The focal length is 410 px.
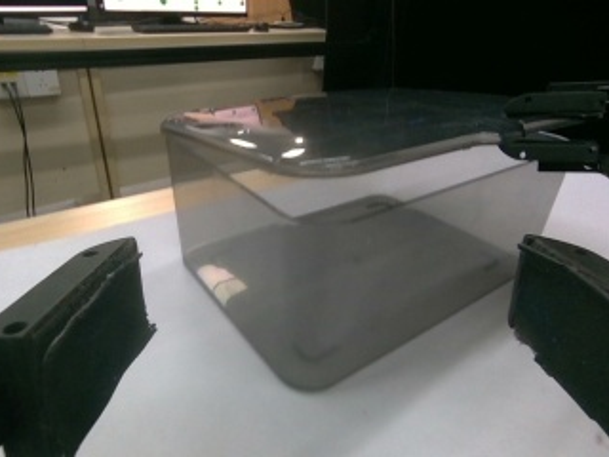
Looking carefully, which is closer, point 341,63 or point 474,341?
point 474,341

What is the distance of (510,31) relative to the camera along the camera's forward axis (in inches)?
47.05

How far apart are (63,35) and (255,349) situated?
1.363m

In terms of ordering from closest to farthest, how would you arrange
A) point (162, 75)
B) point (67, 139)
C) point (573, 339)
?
point (573, 339) < point (67, 139) < point (162, 75)

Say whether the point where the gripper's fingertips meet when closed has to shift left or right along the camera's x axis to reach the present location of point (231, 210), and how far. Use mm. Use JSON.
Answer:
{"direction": "left", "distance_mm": 42}

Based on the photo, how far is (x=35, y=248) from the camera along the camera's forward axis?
30.2 centimetres

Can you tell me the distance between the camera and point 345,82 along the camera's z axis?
1.412 meters

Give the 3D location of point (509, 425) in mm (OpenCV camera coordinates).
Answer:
(96, 93, 197)

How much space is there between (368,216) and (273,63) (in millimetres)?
1600

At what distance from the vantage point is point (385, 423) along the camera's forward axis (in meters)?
0.193

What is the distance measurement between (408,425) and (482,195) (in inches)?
4.67

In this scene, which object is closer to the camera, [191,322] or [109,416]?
[109,416]

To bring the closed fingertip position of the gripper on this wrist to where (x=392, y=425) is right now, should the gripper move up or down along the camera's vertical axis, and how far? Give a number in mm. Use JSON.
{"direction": "down", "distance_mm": 85}

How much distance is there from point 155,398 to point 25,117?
4.192 ft

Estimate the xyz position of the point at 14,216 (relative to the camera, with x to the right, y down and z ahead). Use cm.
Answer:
(-91.1, -3.9, 124.1)

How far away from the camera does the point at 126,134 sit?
4.559 feet

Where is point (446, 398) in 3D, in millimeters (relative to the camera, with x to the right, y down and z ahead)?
(70, 85, 208)

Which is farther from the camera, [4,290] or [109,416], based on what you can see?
[4,290]

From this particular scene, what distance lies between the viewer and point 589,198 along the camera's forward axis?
0.445 m

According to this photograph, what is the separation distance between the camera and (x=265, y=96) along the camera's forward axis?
1.661 meters

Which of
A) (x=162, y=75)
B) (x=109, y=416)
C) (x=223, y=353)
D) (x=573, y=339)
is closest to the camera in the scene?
(x=573, y=339)

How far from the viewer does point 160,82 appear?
1387 mm

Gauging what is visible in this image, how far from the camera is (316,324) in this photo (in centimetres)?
18.3

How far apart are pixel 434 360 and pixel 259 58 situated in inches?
43.84

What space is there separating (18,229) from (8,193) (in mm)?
1052

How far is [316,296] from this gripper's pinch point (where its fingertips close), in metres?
0.067

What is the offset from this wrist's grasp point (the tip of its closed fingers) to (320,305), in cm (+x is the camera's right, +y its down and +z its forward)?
(0.2, 2.7, 6.5)
